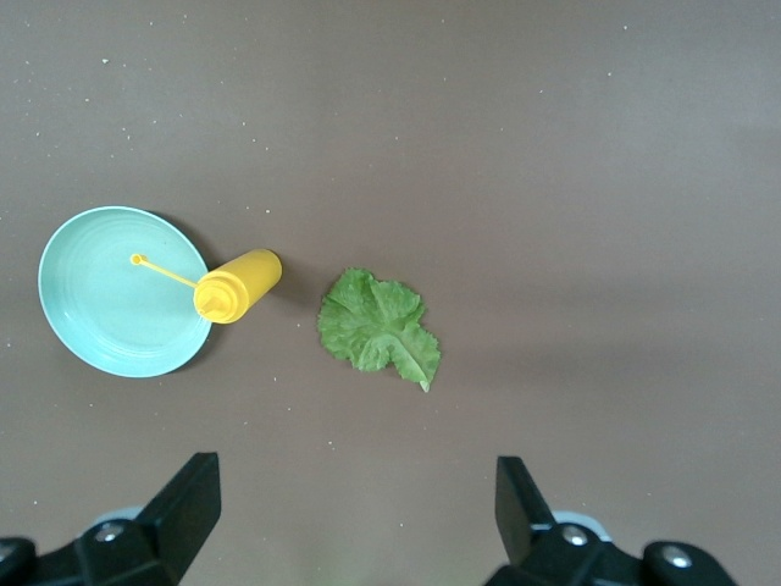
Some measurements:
How far is it from the fingertips to the lettuce leaf (cm)? Roughly is fine. Number only.

39

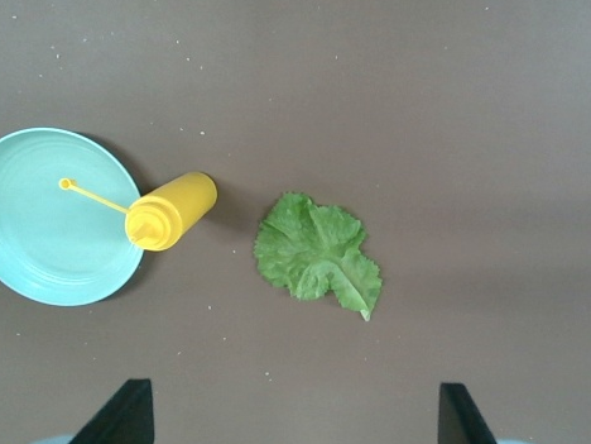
How far is it from the fingertips to the yellow squeeze bottle (cm)? Roughly is fine. Number only.

28

